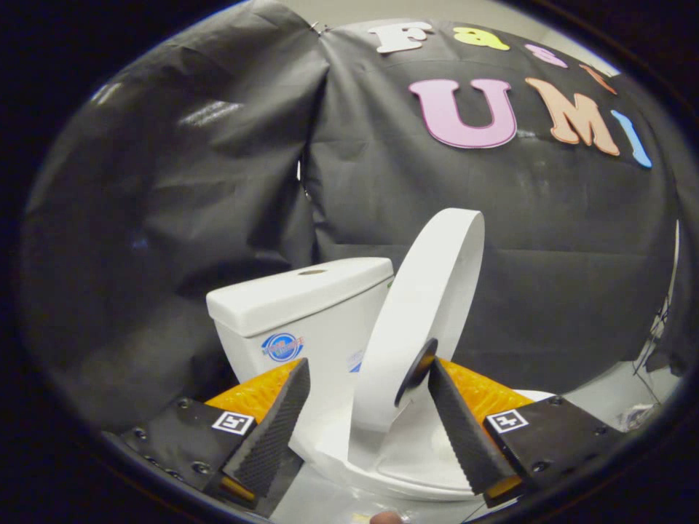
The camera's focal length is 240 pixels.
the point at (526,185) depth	47.1 cm.
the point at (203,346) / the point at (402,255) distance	52.4 cm.
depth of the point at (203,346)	33.1 cm.
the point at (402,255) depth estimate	62.3 cm.
